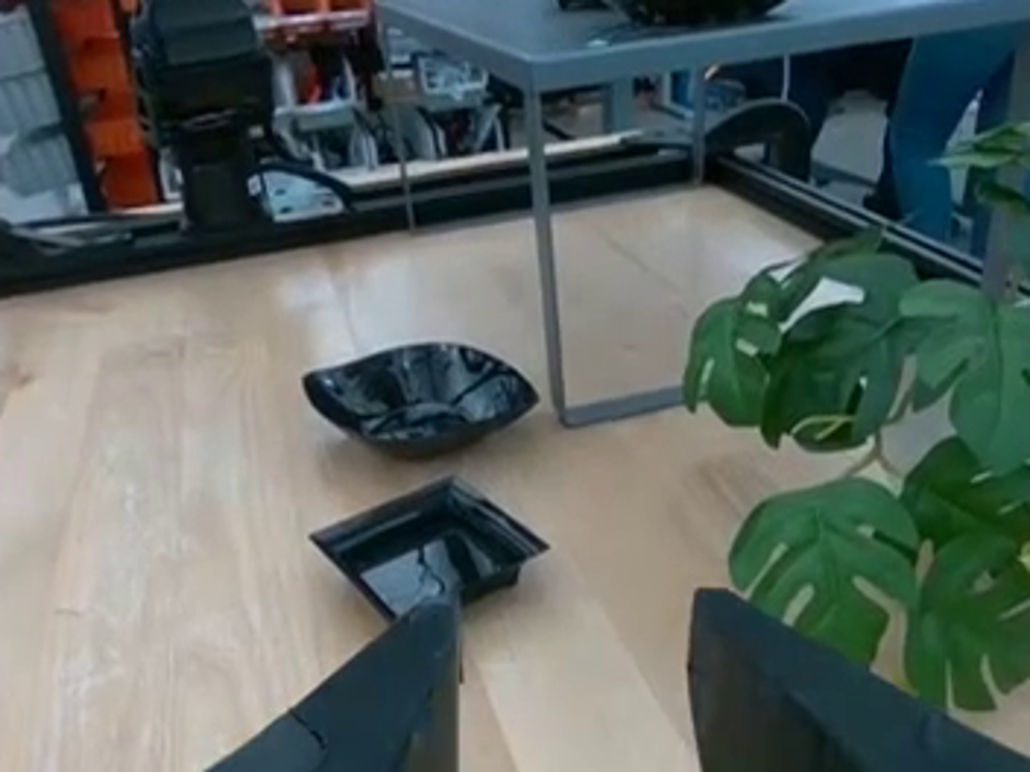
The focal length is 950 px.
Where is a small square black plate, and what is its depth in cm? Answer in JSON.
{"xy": [434, 545], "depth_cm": 34.0}
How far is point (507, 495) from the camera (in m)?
0.377
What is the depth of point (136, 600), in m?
0.338
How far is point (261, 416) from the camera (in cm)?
45.4
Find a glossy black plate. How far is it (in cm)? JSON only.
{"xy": [422, 399], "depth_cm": 42.0}
